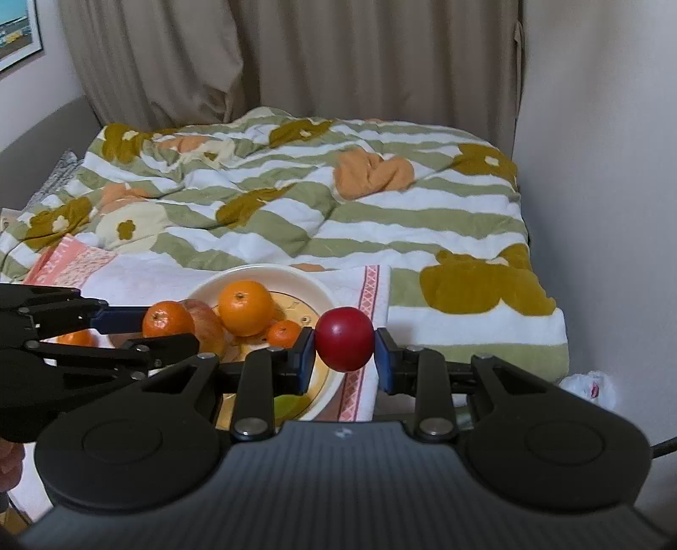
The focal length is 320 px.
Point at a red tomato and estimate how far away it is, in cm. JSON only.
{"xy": [345, 338], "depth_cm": 13.4}
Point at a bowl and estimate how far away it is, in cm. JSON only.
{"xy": [321, 296], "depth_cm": 32.2}
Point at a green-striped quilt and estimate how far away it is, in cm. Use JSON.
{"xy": [338, 203], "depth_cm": 79.5}
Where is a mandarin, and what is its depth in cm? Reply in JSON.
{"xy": [167, 319], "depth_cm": 17.8}
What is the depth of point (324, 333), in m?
0.137
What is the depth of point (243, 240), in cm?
65.3
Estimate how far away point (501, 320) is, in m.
0.406
